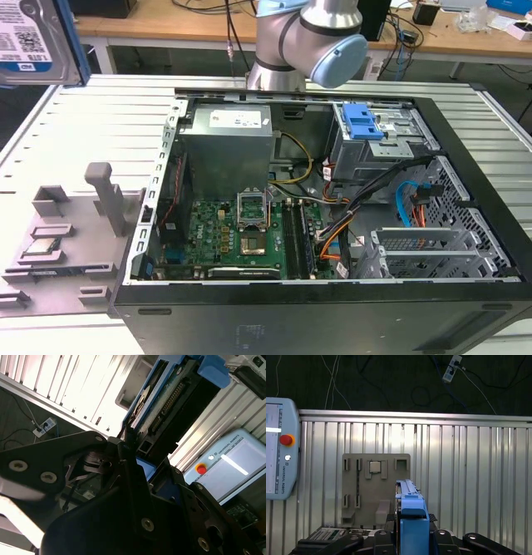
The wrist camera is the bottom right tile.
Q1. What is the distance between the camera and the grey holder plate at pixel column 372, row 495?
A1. 0.508 m.

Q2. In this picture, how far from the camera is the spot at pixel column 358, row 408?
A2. 1.355 m.

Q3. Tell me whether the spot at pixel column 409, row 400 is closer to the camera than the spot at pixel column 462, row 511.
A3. Nope.

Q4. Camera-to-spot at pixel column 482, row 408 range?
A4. 1.389 m.

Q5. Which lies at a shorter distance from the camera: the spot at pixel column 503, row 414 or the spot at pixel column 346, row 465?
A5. The spot at pixel column 346, row 465.

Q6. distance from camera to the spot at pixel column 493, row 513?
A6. 0.525 m.

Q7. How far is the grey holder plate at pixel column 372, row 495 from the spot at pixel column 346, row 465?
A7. 0.118 m.

